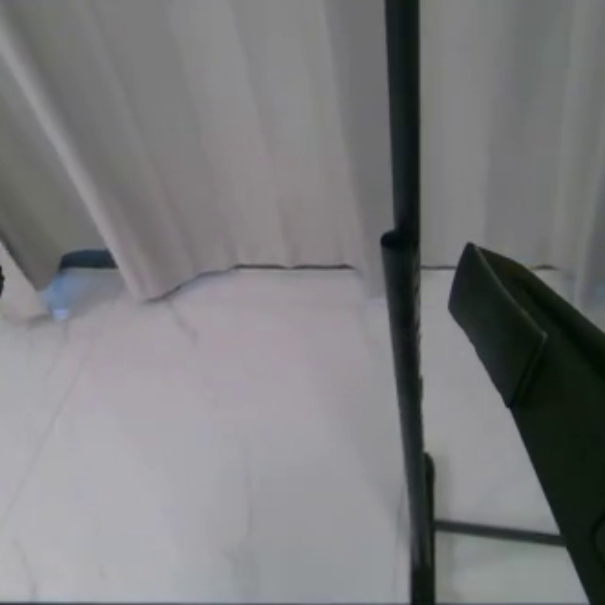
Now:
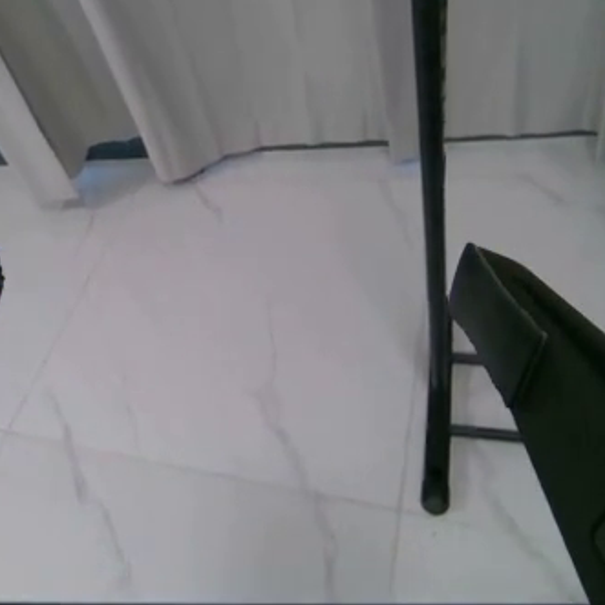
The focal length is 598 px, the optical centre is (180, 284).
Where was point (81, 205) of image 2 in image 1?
[51, 321]
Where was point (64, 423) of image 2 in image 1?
[29, 578]
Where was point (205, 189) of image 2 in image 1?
[180, 306]
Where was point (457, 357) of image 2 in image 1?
[440, 524]
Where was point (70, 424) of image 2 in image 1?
[35, 580]
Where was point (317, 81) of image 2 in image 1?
[292, 205]
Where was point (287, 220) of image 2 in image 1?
[264, 348]
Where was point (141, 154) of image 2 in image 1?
[116, 263]
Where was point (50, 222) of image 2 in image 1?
[21, 335]
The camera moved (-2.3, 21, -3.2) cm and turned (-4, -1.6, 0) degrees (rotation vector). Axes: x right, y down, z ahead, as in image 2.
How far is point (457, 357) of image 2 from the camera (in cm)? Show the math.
Same point in image 1: (440, 524)
Lens distortion: small
With the camera's turn undone = (440, 524) rotated by (4, 1.6, 0) degrees = (453, 479)
Parallax in y = 479 - 357 = 122 px
Pixels from centre = 479 - 284 = 195 px
Depth = (focal length * move down - pixels from centre * move ahead) / parallax = (598 * 21 - 195 * (-3.2)) / 122 = (12558 - (-624)) / 122 = 13182 / 122 = 108.0 cm
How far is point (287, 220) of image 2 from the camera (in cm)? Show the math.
Same point in image 1: (264, 348)
Lens distortion: small
With the camera's turn undone = (264, 348) rotated by (4, 1.6, 0) degrees = (281, 306)
Parallax in y = 306 - 220 = 86 px
Pixels from centre = 306 - 284 = 22 px
Depth = (focal length * move down - pixels from centre * move ahead) / parallax = (598 * 21 - 22 * (-3.2)) / 86 = (12558 - (-70.4)) / 86 = 12628.4 / 86 = 146.8 cm
